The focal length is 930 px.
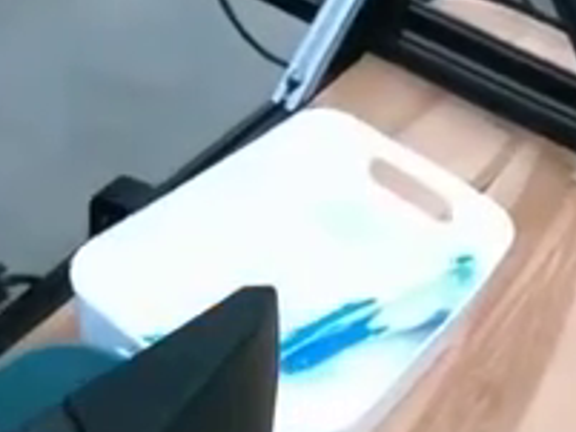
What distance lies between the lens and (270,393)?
0.343 ft

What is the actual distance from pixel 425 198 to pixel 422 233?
0.063 feet

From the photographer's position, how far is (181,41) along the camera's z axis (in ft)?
6.86

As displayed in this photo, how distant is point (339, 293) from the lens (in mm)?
487

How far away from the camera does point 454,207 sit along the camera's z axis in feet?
1.64

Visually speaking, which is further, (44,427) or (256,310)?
(256,310)

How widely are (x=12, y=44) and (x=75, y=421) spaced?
79.27 inches

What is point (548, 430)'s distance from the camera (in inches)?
19.03

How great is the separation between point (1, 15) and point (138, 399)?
2.10 m

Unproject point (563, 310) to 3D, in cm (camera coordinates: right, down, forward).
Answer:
(16.7, 5.8, 55.1)

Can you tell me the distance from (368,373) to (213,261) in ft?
0.31

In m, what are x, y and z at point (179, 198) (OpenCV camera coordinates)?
(-0.051, -0.009, 0.459)

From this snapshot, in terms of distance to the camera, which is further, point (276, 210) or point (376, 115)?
point (376, 115)

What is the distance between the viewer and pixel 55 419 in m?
0.08

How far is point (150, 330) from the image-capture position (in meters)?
0.41

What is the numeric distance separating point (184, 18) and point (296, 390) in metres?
1.80

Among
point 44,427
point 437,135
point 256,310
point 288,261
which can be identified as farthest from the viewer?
point 437,135

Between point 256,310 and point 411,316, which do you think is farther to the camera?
point 411,316

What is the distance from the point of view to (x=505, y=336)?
52.9 cm

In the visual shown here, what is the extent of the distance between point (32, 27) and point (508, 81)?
1.54 m

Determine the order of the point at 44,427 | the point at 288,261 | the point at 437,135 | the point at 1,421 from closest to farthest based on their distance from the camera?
the point at 44,427 → the point at 1,421 → the point at 288,261 → the point at 437,135

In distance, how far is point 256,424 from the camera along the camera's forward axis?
98 millimetres

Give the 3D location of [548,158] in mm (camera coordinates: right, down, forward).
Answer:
(192, -42, 662)
